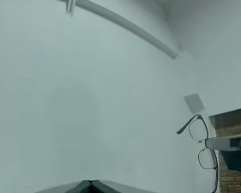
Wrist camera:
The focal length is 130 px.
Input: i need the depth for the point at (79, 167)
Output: 45.8 cm
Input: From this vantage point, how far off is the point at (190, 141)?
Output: 120.7 cm
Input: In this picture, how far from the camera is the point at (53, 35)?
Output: 60.5 cm
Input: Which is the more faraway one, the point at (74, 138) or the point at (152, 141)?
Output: the point at (152, 141)
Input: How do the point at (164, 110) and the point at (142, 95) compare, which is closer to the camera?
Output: the point at (142, 95)
